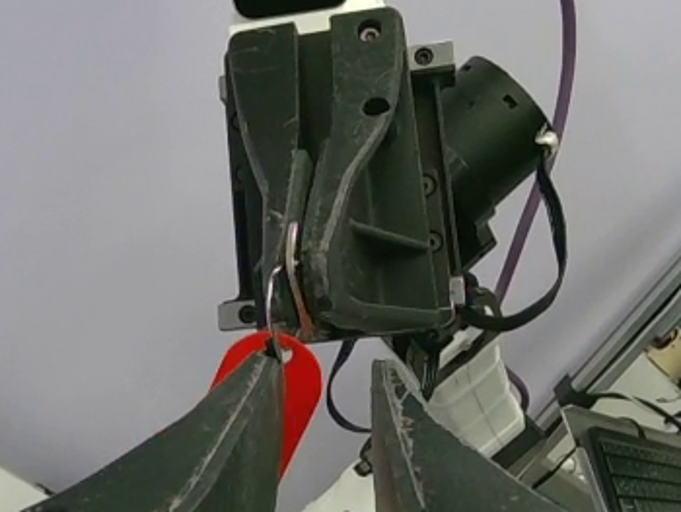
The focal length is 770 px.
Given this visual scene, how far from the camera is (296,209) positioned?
187 mm

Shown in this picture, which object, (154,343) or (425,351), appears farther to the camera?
(154,343)

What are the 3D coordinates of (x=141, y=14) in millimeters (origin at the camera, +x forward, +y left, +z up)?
(691, 178, 215)

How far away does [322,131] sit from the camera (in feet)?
0.746

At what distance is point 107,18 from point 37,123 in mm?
119

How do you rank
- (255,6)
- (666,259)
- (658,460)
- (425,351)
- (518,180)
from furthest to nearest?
(658,460) → (666,259) → (425,351) → (518,180) → (255,6)

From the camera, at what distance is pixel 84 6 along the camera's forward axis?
0.691 meters

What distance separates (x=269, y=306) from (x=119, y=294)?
0.626 m

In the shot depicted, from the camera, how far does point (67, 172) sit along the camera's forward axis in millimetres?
731

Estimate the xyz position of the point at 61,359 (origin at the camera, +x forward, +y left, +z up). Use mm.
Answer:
(782, 286, -106)

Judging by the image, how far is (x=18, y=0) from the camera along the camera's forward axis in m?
0.692

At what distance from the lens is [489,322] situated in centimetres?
36.5

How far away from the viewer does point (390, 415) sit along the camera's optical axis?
10.8 centimetres

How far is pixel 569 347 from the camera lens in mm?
762

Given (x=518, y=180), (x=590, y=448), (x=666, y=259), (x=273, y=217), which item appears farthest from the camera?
(x=666, y=259)

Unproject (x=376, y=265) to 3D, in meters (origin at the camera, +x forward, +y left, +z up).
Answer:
(0.221, -0.010, -0.003)

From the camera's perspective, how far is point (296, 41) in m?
0.244

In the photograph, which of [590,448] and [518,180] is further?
[590,448]

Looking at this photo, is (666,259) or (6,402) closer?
(666,259)

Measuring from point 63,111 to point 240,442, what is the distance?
2.237ft

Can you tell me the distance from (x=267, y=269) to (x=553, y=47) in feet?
1.902

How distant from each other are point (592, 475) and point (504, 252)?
0.218 metres

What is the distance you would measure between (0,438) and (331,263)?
0.755 meters
